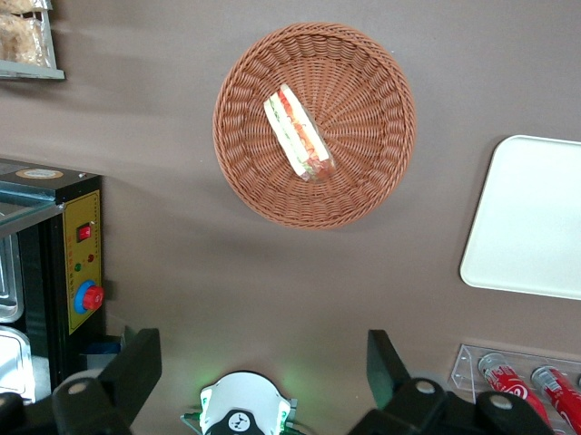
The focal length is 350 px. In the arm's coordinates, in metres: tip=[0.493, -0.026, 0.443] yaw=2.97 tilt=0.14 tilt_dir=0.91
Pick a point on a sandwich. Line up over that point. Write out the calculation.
Sandwich: at (298, 135)
Where the gripper would land: (301, 178)
Offset right in the picture ≈ -0.001 m
Offset up in the picture ≈ 0.074 m
Picture right, in the arm's axes = (cos(yaw), sin(yaw)) = (cos(2.97), sin(2.97)) = (-0.985, 0.171)
Picture up, in the arm's axes = (-sin(yaw), cos(yaw)) = (-0.171, -0.985)
Move = offset right × picture right + offset up × picture up = -0.001 × (-0.985, 0.171) + 0.074 × (-0.171, -0.985) = (-0.012, -0.073) m
New position = tip + move = (0.493, -0.026) + (-0.012, -0.073) = (0.481, -0.099) m
Distance to move = √((-0.012)² + (-0.073)²) = 0.074 m
Already lined up (within 0.02 m)? 0.074 ≥ 0.02, so no
